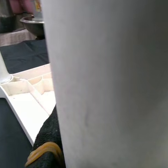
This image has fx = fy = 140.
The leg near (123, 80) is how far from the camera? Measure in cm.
4.6
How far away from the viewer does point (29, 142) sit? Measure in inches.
7.7
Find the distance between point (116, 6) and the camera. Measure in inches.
1.5
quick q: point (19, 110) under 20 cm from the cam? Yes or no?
no
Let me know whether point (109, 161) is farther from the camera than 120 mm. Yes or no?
no
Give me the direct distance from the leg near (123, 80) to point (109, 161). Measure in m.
0.038
